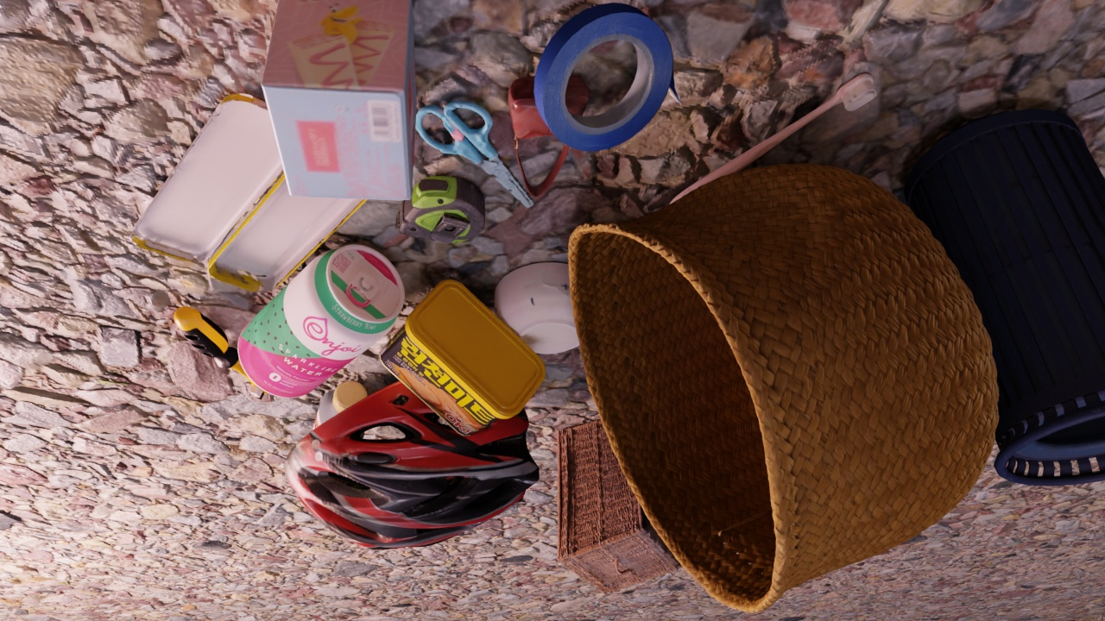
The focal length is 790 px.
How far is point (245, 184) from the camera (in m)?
0.616
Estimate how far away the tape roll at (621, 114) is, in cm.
51.3
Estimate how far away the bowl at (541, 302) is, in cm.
75.4
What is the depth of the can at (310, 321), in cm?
71.3
